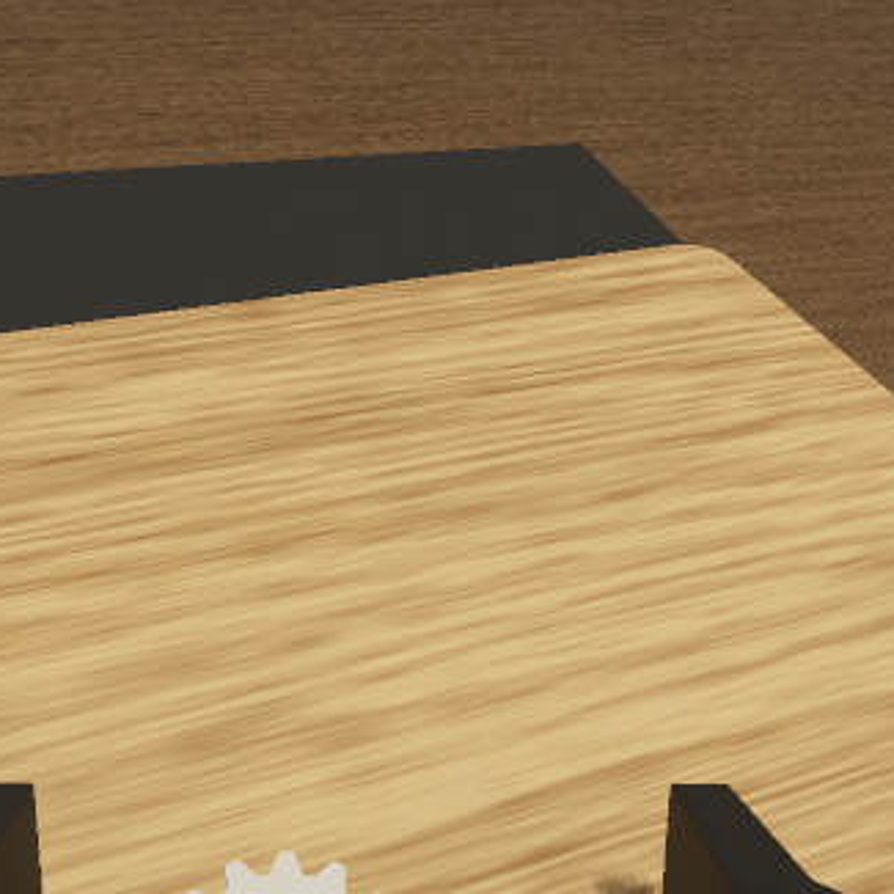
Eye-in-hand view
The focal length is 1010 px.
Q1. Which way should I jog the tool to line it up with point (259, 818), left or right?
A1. left

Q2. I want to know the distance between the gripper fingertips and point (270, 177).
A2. ~0.274m

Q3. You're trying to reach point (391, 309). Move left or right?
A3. right

